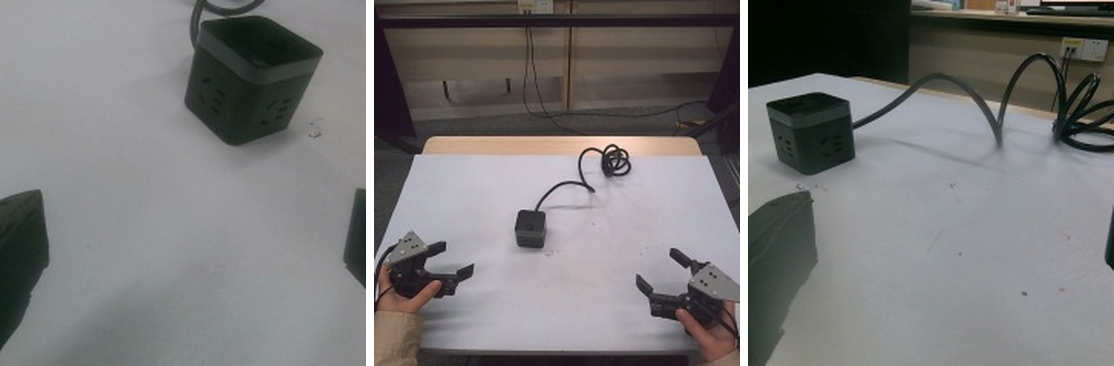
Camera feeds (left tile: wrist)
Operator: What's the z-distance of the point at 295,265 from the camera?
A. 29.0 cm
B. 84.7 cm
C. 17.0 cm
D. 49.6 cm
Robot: C.
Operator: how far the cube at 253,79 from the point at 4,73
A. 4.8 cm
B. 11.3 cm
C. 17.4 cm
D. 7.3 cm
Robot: C.
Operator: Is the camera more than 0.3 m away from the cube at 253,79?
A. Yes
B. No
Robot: B.
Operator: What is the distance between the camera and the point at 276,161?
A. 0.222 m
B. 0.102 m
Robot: A.
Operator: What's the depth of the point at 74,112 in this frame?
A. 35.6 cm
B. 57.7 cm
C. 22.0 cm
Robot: C.
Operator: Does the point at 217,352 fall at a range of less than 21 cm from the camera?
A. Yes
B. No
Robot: A.
